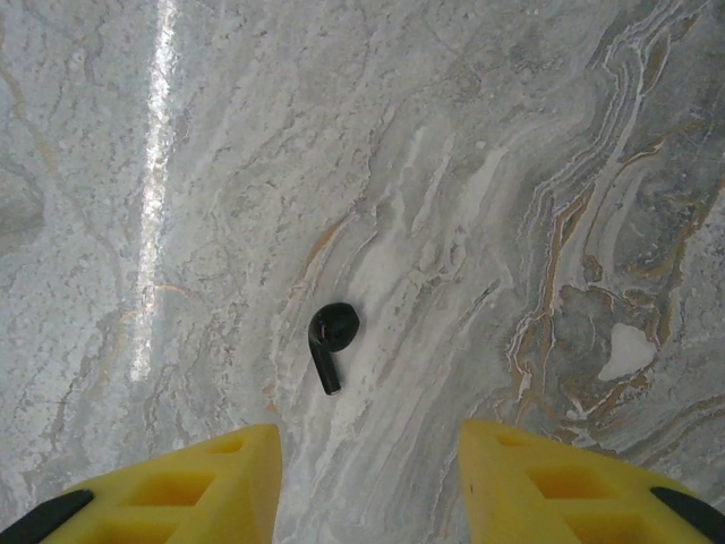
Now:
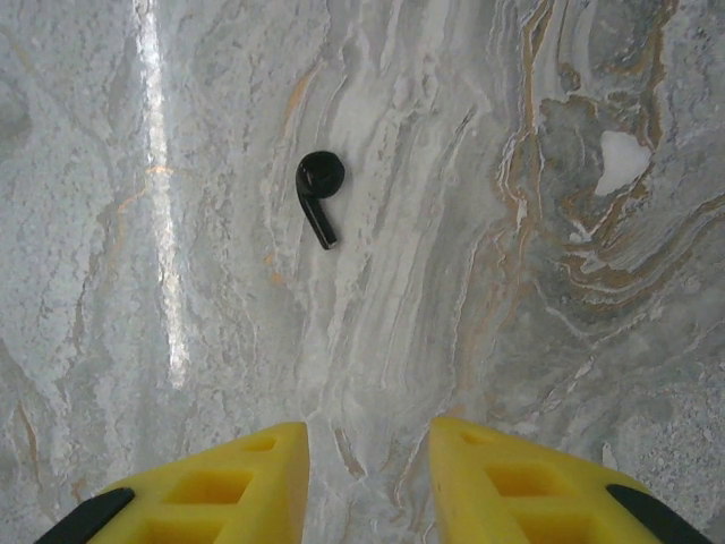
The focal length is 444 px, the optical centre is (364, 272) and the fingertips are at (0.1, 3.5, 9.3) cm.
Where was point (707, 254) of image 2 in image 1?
[693, 447]
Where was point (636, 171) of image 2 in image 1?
[639, 363]
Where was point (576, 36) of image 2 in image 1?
[605, 233]
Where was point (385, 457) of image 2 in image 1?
out of view
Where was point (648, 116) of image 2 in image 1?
[660, 316]
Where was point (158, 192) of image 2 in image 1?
[165, 309]
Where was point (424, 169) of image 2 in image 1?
[437, 331]
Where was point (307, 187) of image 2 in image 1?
[320, 339]
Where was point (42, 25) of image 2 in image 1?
[73, 131]
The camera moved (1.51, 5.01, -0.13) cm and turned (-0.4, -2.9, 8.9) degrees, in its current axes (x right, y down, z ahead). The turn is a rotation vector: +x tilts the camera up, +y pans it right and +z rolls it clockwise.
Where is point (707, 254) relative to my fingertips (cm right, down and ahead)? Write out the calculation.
In image 1: (693, 447)
Lens distortion: small
With the camera's turn undone = (693, 447) rotated by (0.4, 2.9, -8.9) degrees = (753, 394)
Shift in y = 394 - 254 = 140 px
Pixels from centre = 394 - 272 = 122 px
Depth = (focal length * move down - pixels from centre * move ahead) / shift = (444 * 5.01 - 122 * (-0.13)) / 140 = (2224.44 - (-15.86)) / 140 = 2240.3 / 140 = 16.0 cm
Right of the camera: about 12.6 cm
Down from the camera: about -0.7 cm
From the fingertips = (right, down, depth) - fingertips = (12.6, -0.7, 16.0) - (0.1, 3.5, 9.3) = (12.5, -4.2, 6.7) cm
Between the fingers? no
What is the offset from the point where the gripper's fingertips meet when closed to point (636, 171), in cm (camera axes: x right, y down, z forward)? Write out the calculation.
In image 1: (639, 363)
Lens distortion: small
With the camera's turn undone = (639, 363) rotated by (0.4, 2.9, -8.9) degrees = (682, 316)
Shift in y = 316 - 171 = 145 px
Pixels from centre = 316 - 272 = 44 px
Depth = (focal length * move down - pixels from centre * move ahead) / shift = (444 * 5.01 - 44 * (-0.13)) / 145 = (2224.44 - (-5.72)) / 145 = 2230.16 / 145 = 15.4 cm
Right of the camera: about 9.6 cm
Down from the camera: about -3.5 cm
From the fingertips = (right, down, depth) - fingertips = (9.6, -3.5, 15.4) - (0.1, 3.5, 9.3) = (9.5, -7.0, 6.1) cm
Between the fingers? no
